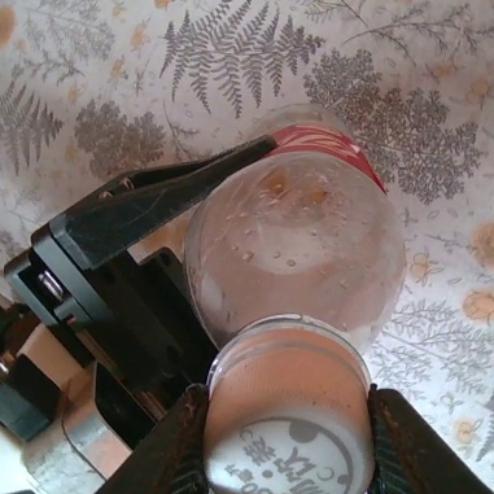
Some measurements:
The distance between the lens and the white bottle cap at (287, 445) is 0.085 m.
